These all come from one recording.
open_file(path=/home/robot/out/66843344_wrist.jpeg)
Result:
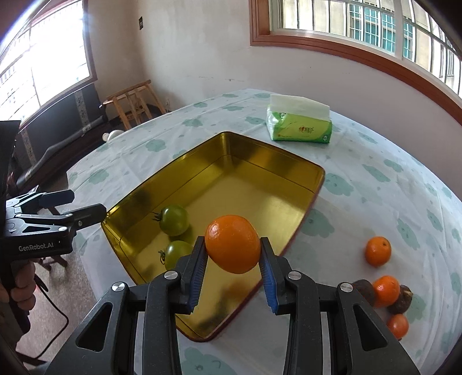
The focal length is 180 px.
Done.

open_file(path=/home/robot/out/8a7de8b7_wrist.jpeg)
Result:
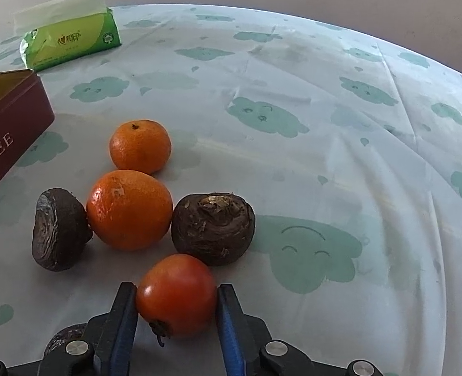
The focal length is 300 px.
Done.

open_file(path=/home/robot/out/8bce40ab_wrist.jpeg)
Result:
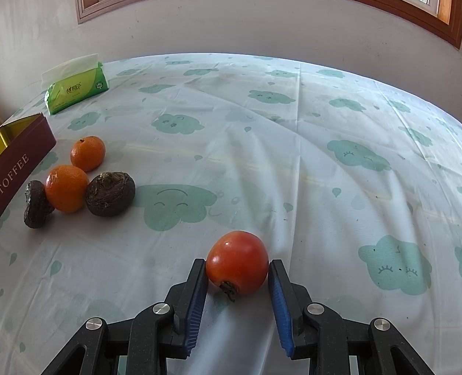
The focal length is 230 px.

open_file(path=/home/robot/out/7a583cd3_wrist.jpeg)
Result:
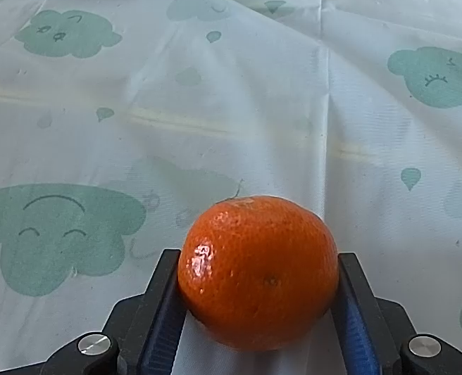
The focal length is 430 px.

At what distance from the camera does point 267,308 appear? It's roughly 9.6 centimeters from the lens.
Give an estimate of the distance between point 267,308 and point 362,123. The distance is about 9.5 centimeters.
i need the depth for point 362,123 I'd estimate 16.2 centimeters.
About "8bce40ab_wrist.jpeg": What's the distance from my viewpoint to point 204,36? Roughly 67.2 centimeters.
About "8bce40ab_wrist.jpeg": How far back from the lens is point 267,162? 19.3 centimeters.
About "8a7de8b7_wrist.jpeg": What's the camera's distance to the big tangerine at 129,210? Roughly 12.1 centimeters from the viewpoint.
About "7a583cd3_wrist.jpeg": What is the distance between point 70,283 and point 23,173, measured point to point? My estimate is 5.3 centimeters.
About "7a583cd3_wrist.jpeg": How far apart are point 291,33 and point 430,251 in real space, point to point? I'd say 12.3 centimeters.
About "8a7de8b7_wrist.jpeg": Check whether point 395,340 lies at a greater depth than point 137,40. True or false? False
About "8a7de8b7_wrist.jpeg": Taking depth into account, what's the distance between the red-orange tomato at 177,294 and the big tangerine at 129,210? 4.4 centimeters
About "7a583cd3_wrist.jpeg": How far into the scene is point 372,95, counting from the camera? It's 17.2 centimeters away.
